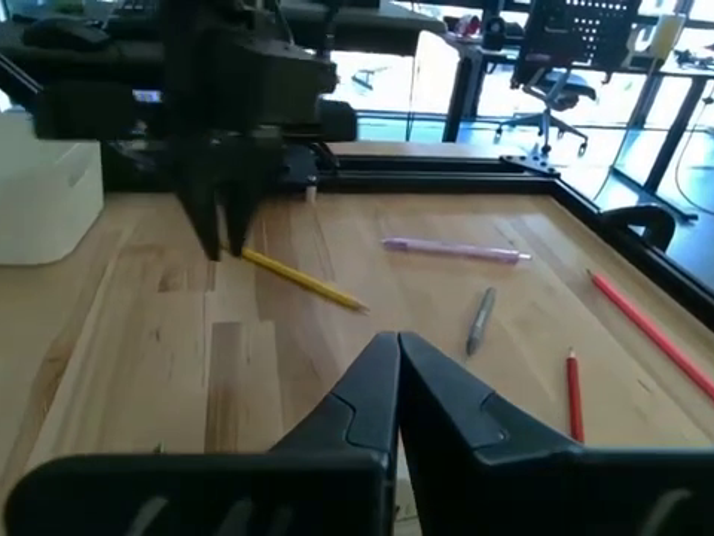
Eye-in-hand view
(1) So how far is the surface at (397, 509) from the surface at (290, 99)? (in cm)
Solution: 21.5
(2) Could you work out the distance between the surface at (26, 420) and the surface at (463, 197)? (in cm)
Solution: 48.4
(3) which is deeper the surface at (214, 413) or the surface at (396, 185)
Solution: surface at (396, 185)
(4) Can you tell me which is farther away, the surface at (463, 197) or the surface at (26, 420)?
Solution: surface at (463, 197)
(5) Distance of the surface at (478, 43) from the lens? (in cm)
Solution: 226.2
